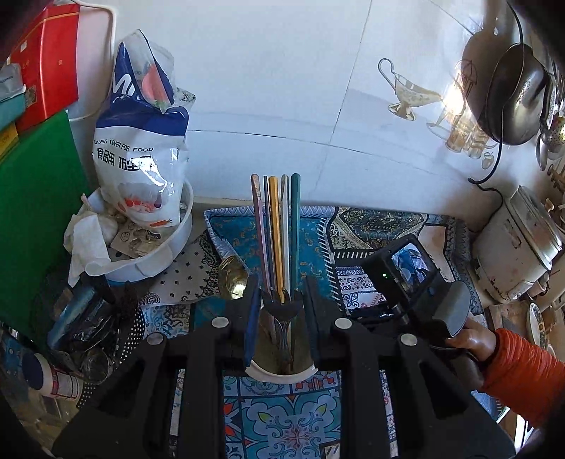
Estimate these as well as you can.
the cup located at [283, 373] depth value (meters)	0.173
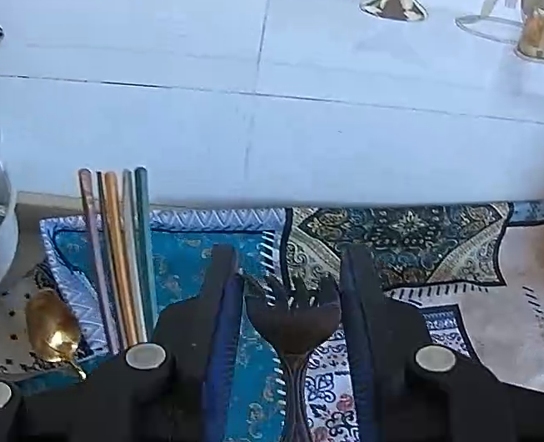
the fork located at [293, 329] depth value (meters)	0.120
